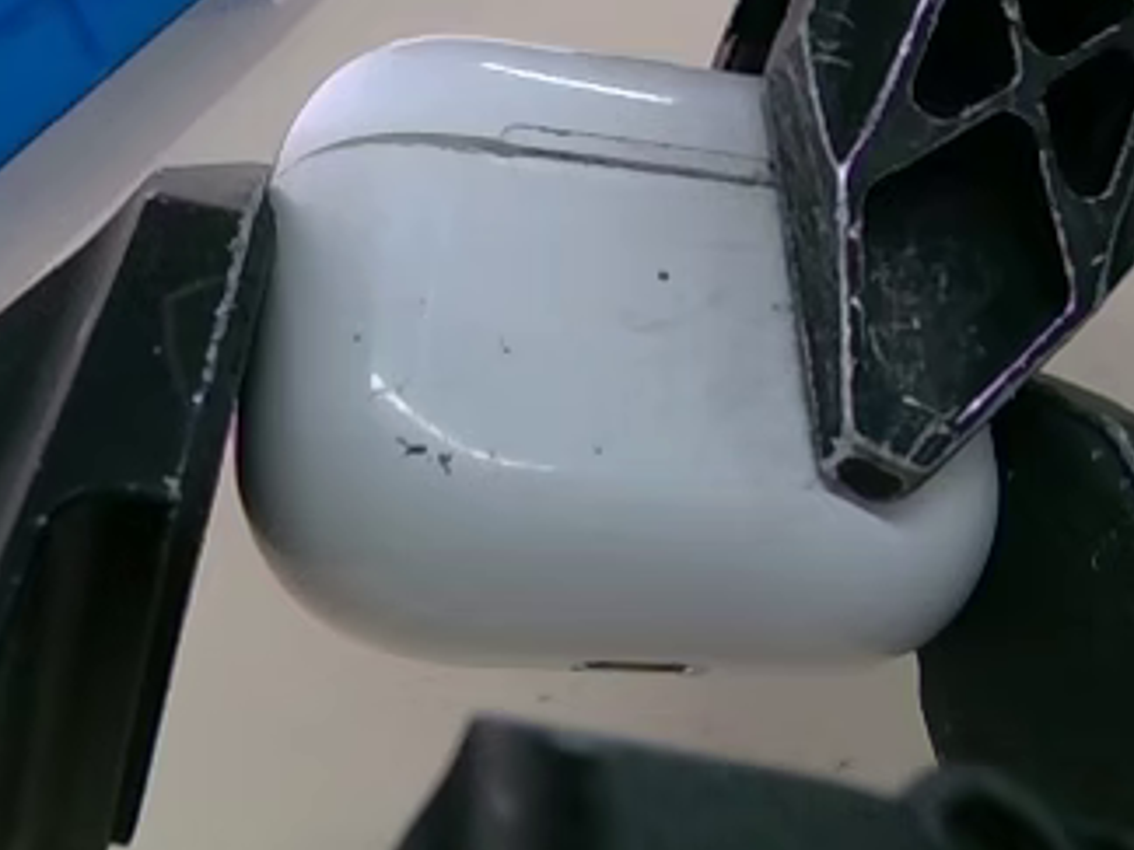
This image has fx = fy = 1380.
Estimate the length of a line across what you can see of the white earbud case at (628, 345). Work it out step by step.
Physical span: about 3.8 cm
Endpoints: (602, 663), (652, 64)
Apparent span = sqrt((652 - 602)^2 + (663 - 64)^2) = 601 px
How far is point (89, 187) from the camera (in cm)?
48.3
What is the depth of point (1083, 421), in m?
0.080
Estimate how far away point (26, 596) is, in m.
0.063
